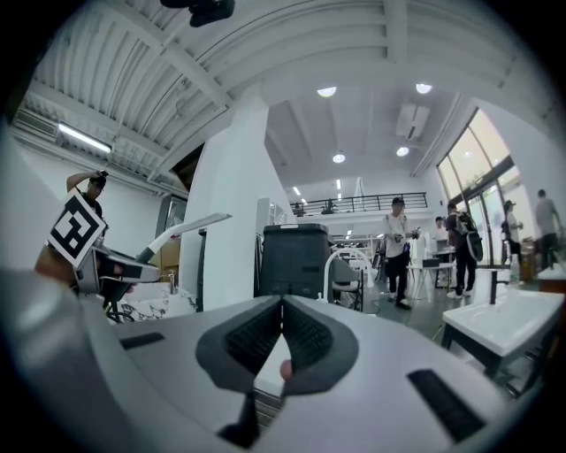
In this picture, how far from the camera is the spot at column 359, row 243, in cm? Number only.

544.3

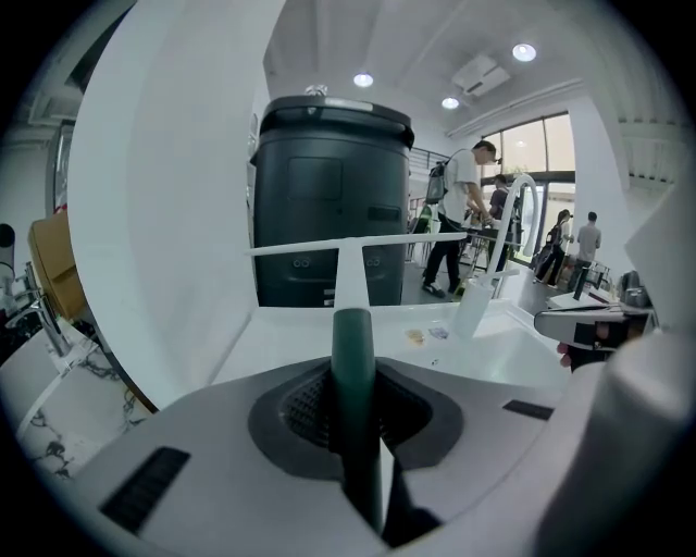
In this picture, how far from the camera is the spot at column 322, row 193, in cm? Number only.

43.8

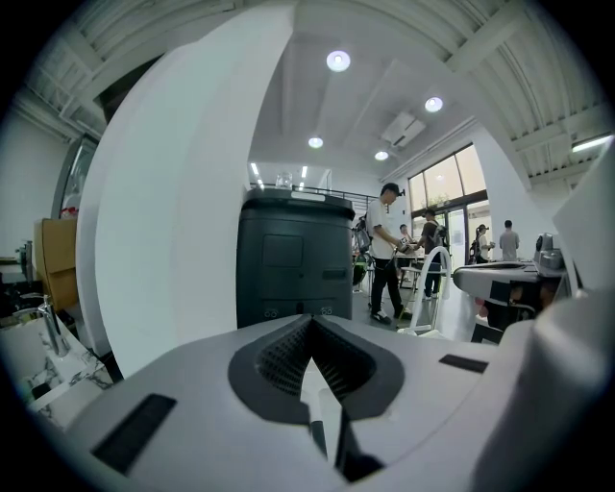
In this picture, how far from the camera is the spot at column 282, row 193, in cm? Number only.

49.6

